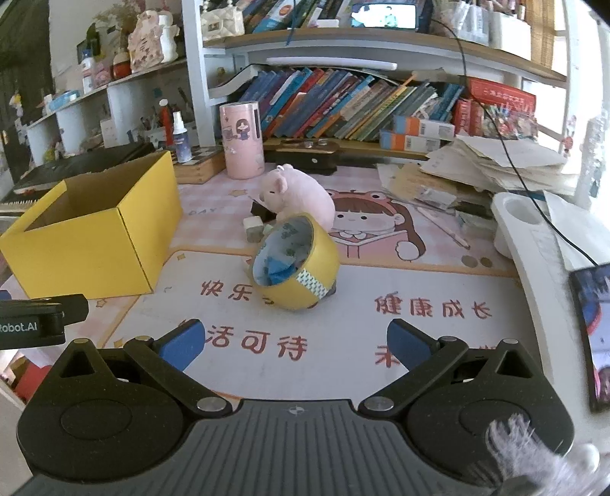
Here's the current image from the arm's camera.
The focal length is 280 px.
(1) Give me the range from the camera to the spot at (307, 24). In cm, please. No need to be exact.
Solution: The camera is 52 cm from the spot at (307, 24).
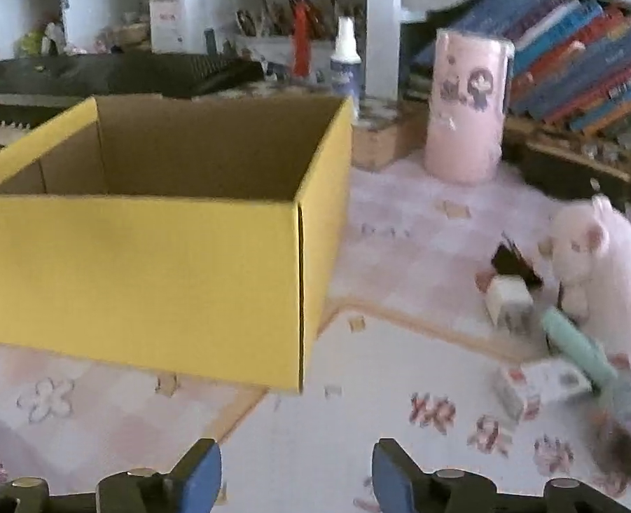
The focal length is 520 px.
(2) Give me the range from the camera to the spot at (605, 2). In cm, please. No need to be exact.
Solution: The camera is 55 cm from the spot at (605, 2).
